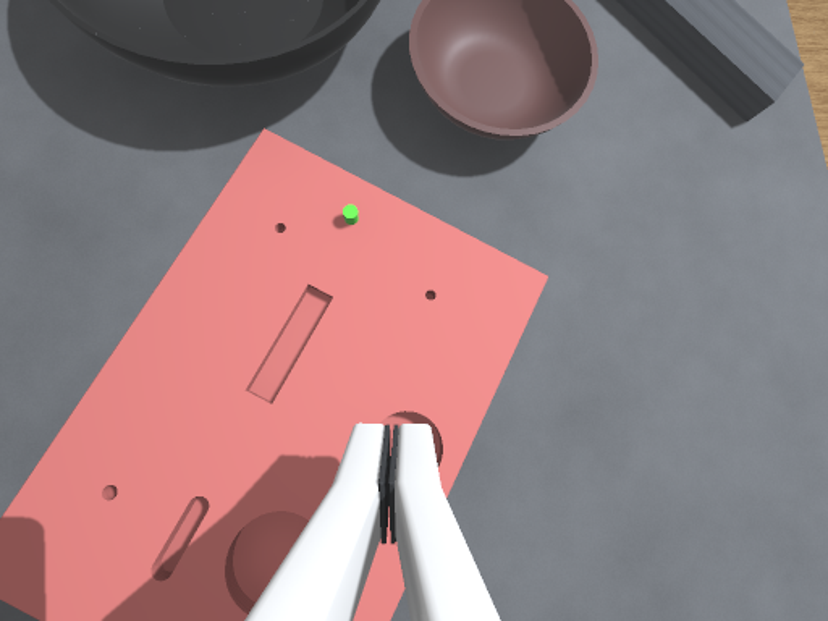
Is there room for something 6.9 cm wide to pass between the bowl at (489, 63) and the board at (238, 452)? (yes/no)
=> no
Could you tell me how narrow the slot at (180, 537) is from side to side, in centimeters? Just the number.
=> 0.8
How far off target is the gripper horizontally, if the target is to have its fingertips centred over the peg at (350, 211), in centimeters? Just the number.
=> 9.1
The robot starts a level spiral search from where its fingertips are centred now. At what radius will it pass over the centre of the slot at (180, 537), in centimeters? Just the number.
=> 8.2
